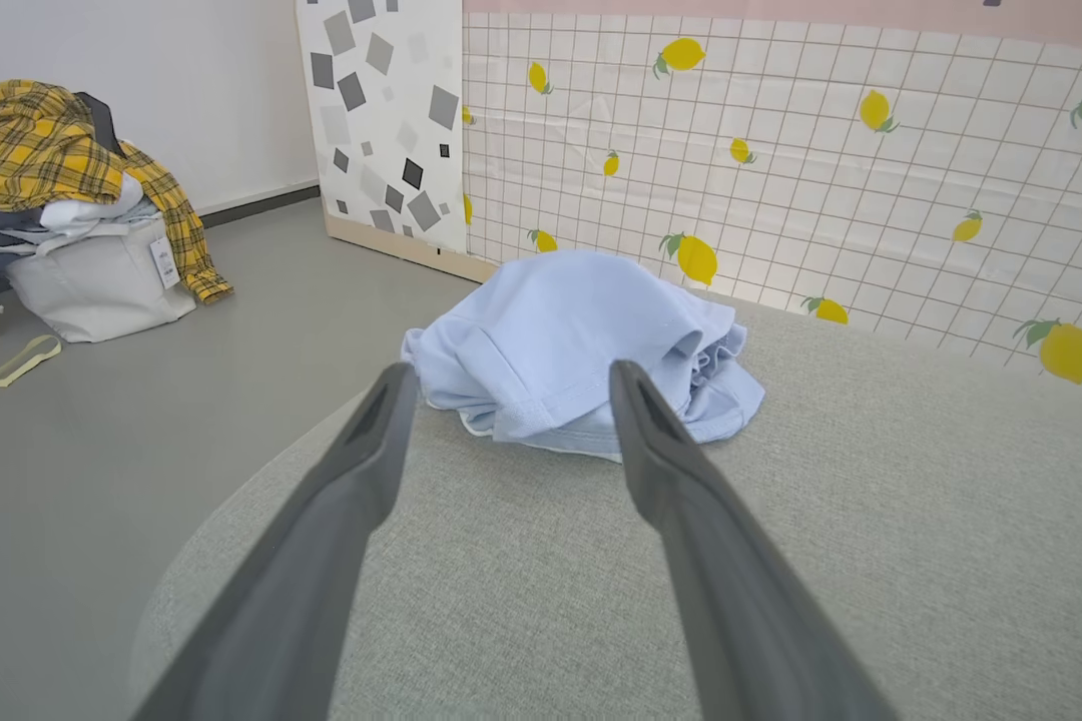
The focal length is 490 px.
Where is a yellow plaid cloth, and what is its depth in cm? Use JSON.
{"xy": [33, 161], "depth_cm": 88.9}
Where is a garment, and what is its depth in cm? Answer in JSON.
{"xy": [571, 311], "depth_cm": 27.3}
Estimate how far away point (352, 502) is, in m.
0.077
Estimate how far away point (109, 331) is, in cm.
111.8
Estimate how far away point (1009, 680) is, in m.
0.187
